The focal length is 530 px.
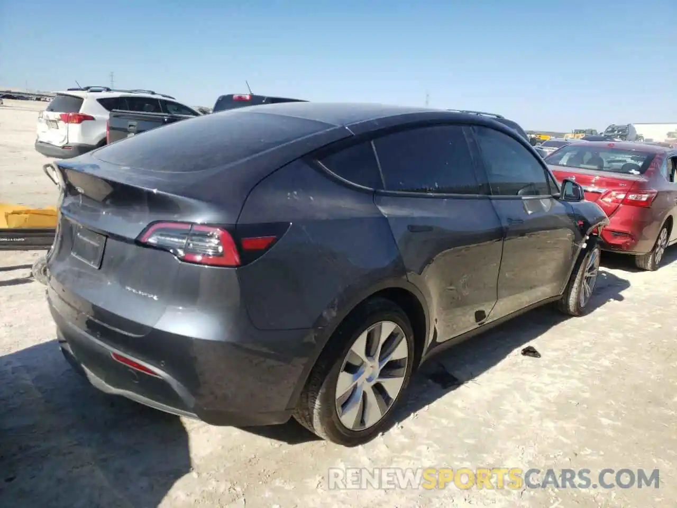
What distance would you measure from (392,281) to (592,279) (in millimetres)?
3349

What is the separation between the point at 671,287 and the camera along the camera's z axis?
20.8 feet

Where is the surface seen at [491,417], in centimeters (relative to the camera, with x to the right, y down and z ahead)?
(90, 96, 314)

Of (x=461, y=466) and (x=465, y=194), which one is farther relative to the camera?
(x=465, y=194)

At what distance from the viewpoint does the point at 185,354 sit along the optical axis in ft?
6.72

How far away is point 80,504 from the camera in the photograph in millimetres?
2188

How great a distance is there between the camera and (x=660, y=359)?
420 cm

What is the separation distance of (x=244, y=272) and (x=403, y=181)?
1144 millimetres

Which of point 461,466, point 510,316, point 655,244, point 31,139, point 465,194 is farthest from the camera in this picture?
point 31,139

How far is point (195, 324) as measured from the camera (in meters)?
2.03

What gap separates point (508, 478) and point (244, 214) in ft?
6.00

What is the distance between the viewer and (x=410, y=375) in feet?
9.73

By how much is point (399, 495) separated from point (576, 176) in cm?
564

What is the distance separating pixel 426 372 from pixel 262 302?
1874 mm

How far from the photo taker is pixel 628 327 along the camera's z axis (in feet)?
15.9

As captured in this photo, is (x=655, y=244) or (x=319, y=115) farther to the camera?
(x=655, y=244)

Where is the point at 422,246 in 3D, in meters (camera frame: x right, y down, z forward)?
(0.44, -0.04, 2.78)

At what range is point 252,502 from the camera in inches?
90.6

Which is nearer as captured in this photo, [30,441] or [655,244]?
[30,441]

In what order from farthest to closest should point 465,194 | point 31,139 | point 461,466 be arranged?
point 31,139 > point 465,194 > point 461,466

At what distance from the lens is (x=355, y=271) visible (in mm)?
2383

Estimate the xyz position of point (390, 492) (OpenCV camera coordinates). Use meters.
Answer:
(0.24, 1.10, 2.46)

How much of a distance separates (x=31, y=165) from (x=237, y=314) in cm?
1239
